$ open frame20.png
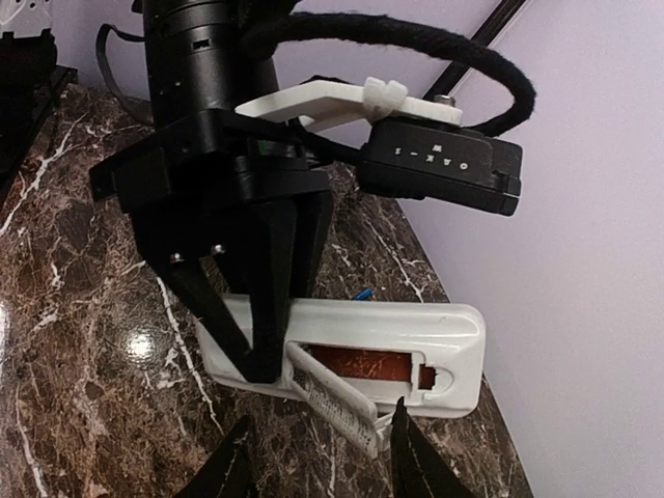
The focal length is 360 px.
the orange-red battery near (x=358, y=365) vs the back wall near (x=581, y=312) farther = The back wall
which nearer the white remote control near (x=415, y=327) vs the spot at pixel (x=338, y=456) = The white remote control near (x=415, y=327)
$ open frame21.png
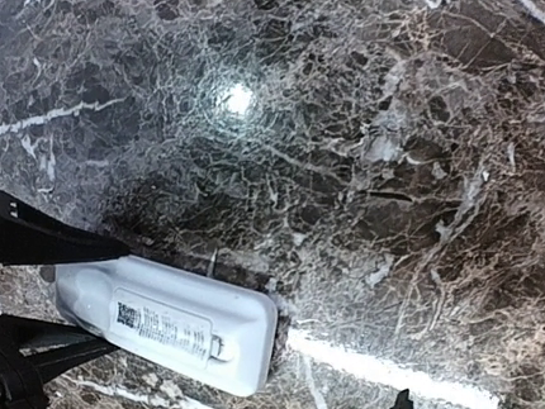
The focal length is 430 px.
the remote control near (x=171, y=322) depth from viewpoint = 18.6cm
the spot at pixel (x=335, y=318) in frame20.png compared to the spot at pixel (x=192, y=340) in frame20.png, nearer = The spot at pixel (x=335, y=318) in frame20.png
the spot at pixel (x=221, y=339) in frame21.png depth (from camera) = 17.9cm
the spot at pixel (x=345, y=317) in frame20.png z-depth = 13.4cm
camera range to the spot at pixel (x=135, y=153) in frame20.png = 10.0cm
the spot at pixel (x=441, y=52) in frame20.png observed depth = 7.2cm
